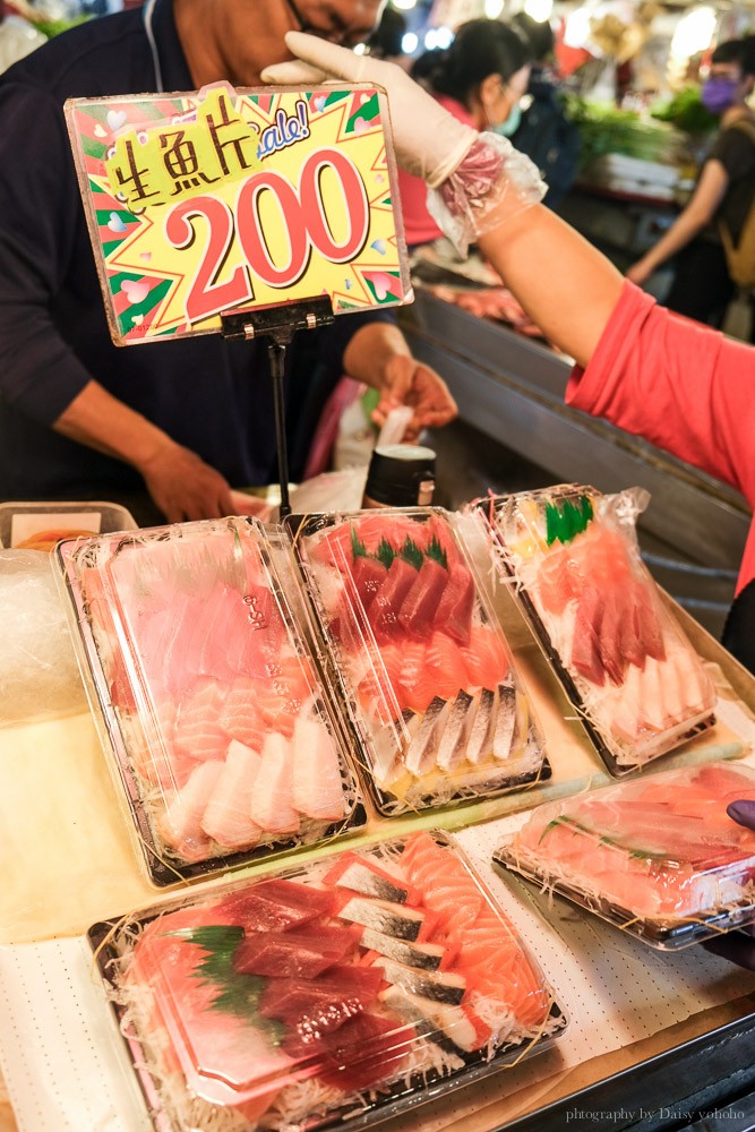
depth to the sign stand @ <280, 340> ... 740 mm
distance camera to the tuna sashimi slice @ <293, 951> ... 591 mm
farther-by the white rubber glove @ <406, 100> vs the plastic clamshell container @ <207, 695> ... 150 mm
